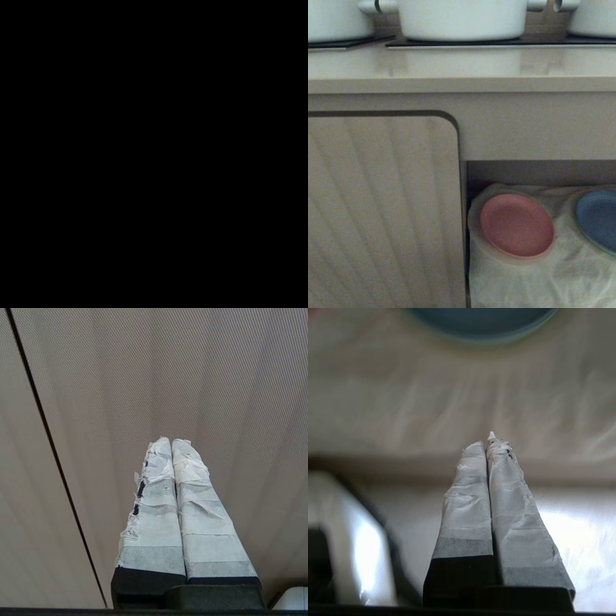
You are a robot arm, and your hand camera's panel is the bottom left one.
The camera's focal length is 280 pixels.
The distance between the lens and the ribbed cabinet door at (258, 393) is 9.6 in.
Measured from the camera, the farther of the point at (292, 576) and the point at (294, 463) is the point at (292, 576).
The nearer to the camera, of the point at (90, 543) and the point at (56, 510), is the point at (56, 510).
